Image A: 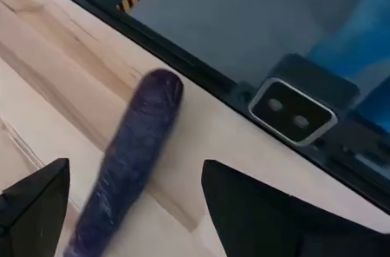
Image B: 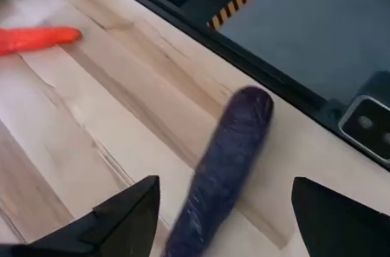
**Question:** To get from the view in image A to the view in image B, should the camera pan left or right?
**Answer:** left

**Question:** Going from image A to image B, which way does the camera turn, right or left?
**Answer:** left

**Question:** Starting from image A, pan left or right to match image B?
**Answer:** left

